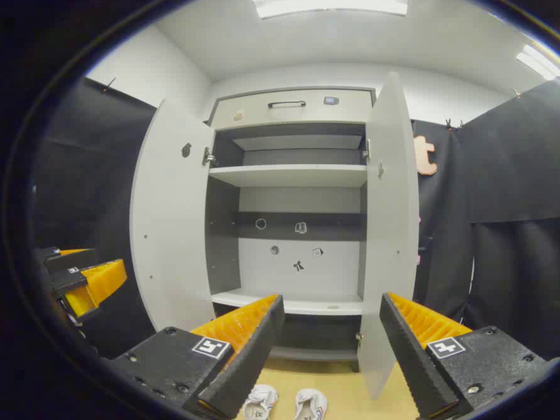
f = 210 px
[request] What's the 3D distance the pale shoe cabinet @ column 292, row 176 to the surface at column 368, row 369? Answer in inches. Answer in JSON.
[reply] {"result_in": 26.3}
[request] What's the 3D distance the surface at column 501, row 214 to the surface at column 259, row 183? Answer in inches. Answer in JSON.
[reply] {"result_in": 46.7}
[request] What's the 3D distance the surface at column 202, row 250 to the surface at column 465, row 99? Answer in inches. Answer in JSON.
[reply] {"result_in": 87.3}
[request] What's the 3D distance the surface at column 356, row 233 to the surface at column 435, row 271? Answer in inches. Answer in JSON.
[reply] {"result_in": 25.3}
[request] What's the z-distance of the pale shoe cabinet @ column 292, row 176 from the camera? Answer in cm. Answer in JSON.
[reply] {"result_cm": 63.9}
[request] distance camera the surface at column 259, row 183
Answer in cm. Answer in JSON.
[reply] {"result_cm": 77.3}
